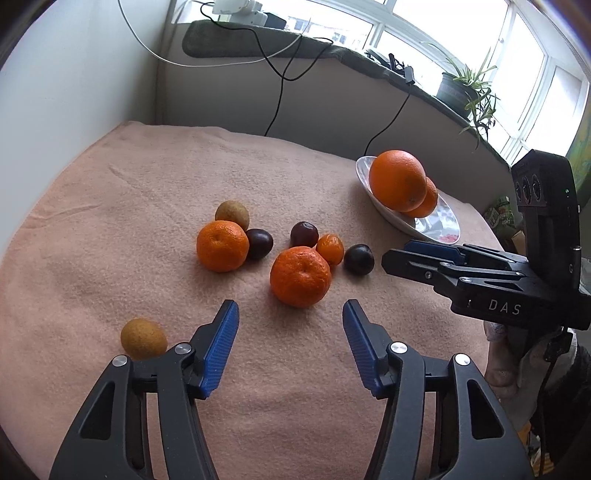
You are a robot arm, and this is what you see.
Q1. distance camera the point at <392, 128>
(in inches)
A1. 17.8 in

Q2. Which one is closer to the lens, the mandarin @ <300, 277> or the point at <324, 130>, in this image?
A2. the mandarin @ <300, 277>

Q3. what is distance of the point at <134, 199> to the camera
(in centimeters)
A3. 17.7 cm

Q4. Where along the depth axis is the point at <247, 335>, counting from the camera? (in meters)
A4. 0.132 m

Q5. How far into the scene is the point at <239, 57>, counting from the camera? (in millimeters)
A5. 317 mm

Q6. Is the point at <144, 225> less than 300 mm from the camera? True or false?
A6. true

